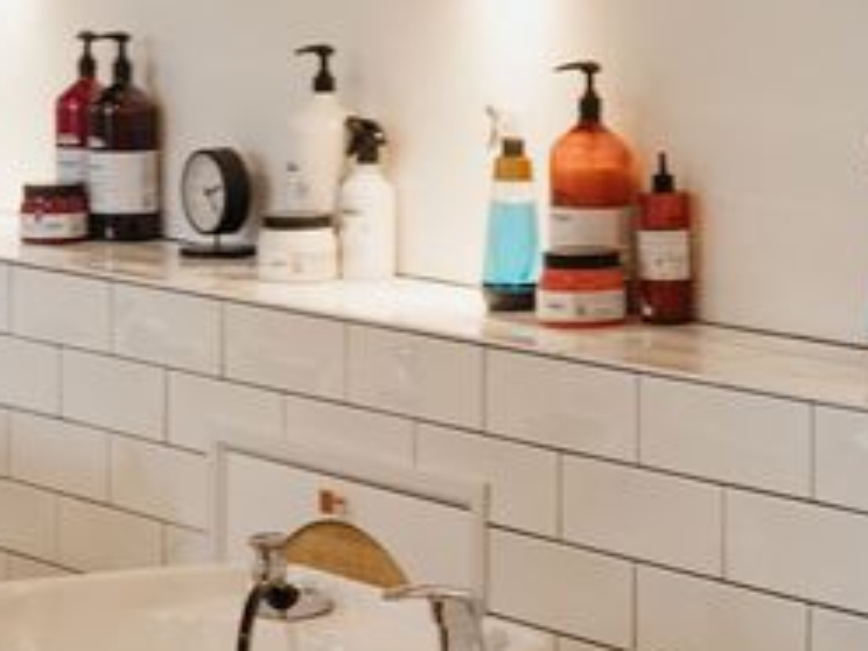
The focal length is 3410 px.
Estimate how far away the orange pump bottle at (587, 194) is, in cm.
376.4
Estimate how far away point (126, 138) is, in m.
4.629
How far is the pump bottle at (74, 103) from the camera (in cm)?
472.3
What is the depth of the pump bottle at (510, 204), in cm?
386.2
